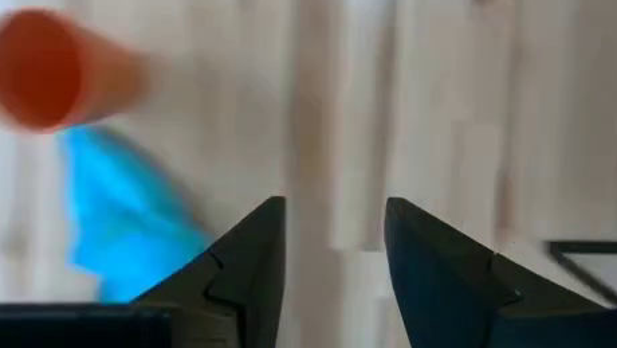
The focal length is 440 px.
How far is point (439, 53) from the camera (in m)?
0.35
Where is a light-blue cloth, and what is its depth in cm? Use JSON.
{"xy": [141, 239], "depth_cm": 33.5}
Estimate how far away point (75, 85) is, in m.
0.35
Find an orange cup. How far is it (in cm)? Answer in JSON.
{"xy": [63, 78], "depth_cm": 33.8}
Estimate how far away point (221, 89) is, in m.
0.37
